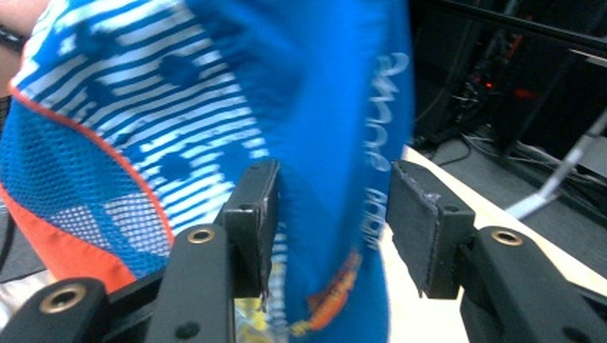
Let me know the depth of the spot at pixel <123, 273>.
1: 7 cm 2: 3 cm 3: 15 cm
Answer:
3
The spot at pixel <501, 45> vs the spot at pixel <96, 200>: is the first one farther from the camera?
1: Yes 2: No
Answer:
1
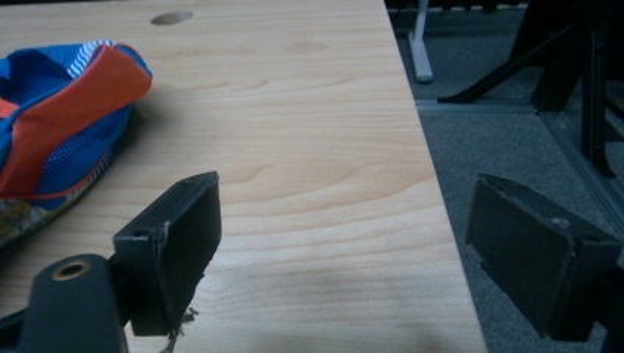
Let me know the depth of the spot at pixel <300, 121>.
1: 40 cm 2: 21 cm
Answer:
2
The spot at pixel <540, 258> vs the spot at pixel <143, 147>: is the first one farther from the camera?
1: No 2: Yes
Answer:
1
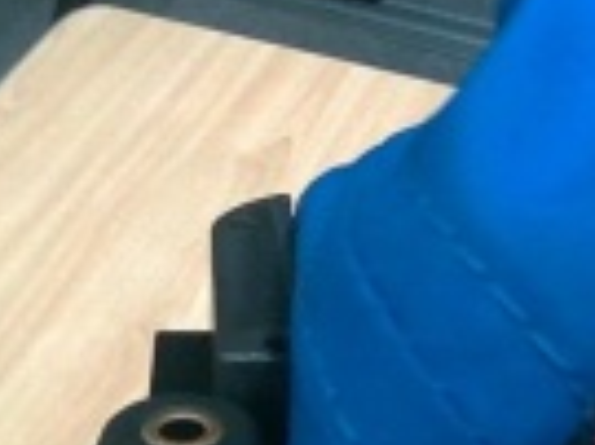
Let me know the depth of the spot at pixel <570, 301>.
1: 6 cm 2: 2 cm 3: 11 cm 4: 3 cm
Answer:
1
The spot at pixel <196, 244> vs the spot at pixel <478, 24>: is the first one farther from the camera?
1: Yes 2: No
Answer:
2
